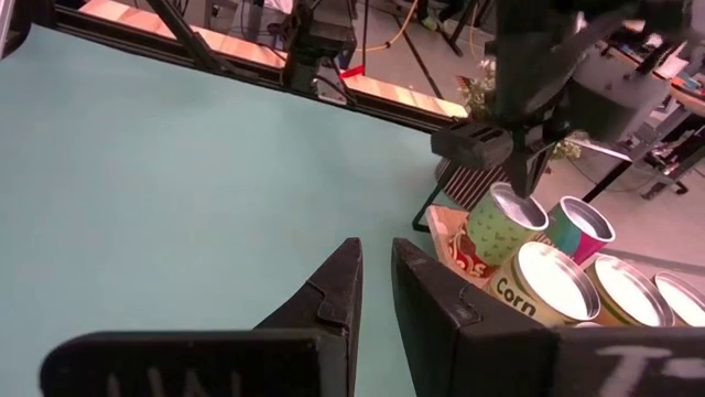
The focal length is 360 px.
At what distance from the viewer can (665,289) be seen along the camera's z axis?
30.7 centimetres

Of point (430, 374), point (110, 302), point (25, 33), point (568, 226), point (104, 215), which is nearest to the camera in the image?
point (430, 374)

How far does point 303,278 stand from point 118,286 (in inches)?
6.17

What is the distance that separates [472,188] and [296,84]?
317 millimetres

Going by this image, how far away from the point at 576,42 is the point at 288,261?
299mm

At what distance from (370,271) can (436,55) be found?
353.7 centimetres

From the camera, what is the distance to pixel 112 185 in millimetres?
354

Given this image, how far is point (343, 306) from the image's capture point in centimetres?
6.6

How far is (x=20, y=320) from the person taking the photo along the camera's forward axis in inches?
9.83

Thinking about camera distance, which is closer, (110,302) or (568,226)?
(110,302)

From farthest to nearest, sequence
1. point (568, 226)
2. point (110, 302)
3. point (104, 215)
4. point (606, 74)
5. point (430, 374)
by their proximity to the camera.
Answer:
point (568, 226), point (104, 215), point (110, 302), point (606, 74), point (430, 374)

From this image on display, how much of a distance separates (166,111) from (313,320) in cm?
47.8

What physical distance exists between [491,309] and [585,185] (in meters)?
3.09

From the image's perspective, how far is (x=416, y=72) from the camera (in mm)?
3083

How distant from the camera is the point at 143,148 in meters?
0.40

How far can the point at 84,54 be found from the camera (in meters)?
0.48

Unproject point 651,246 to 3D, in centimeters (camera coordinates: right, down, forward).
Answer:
(187.2, 30.6, 219.7)

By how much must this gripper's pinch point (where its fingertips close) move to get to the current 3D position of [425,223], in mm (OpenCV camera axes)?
(90, 16, 362)

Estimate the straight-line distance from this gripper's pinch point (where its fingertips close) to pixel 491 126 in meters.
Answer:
0.20

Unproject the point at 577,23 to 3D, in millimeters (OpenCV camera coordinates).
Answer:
(157, -119, 244)

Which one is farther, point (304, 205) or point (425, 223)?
point (425, 223)

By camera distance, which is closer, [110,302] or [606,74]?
[606,74]

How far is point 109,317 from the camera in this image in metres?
0.27

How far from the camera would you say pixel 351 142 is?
560mm

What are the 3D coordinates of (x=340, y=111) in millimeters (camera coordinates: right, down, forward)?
(-14, -145, 613)

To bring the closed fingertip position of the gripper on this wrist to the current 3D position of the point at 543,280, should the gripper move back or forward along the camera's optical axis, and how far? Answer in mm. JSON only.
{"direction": "forward", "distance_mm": 152}

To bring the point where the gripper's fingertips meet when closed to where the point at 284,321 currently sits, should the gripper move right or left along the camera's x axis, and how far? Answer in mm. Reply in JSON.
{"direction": "left", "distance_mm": 21}
